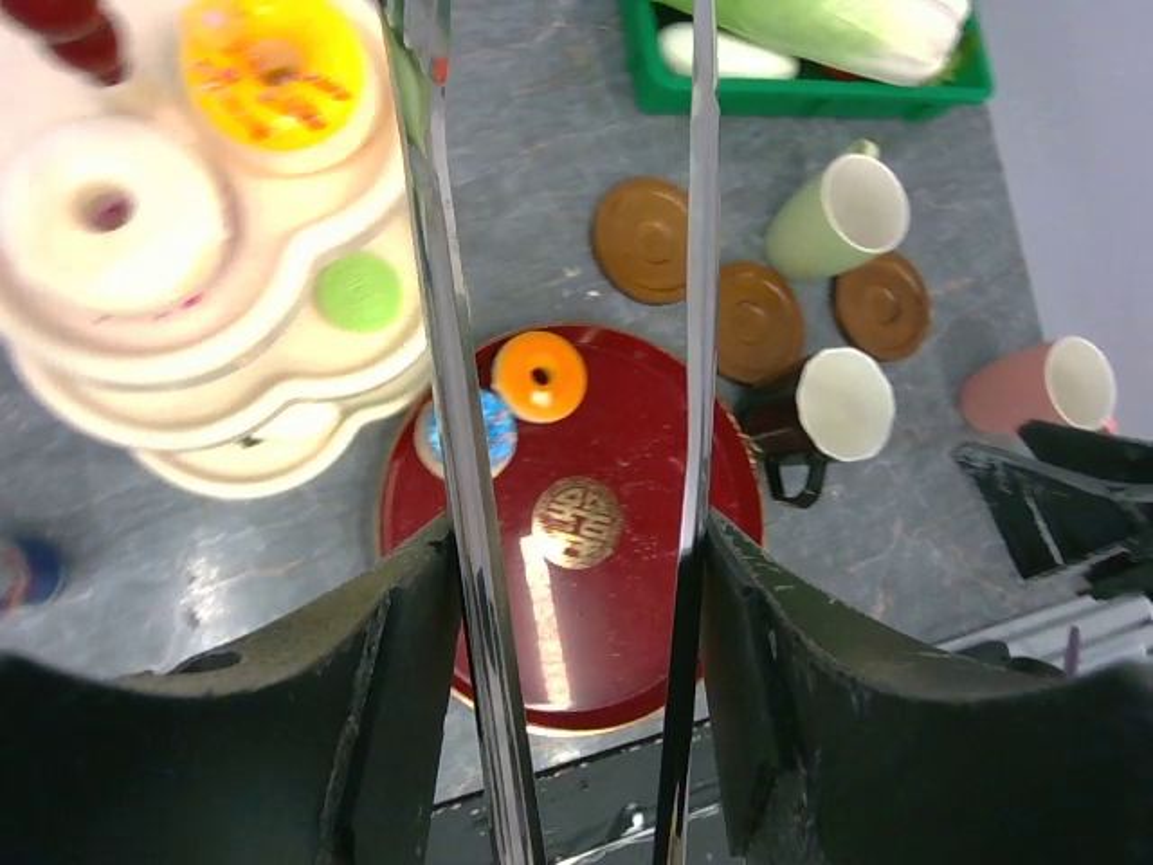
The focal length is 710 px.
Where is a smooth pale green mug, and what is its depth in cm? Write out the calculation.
Position in the image: (802, 242)
Endpoints: (806, 182), (869, 261)
Apparent size = sqrt((869 - 806)^2 + (261 - 182)^2) = 101 px
True size ≈ 8.1 cm
Depth = focal length * true size / apparent size = 710 * 8.1 / 101 = 56.9 cm
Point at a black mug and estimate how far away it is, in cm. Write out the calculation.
Position in the image: (831, 413)
Endpoints: (764, 458), (890, 384)
Apparent size = sqrt((890 - 764)^2 + (458 - 384)^2) = 146 px
True size ≈ 10.8 cm
Depth = focal length * true size / apparent size = 710 * 10.8 / 146 = 52.5 cm
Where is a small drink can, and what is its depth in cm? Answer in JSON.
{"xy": [29, 559], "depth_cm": 38.2}
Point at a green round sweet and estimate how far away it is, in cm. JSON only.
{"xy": [357, 287], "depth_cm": 37.8}
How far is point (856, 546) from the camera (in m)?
0.63
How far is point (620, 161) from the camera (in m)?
0.60
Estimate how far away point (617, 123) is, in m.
0.61
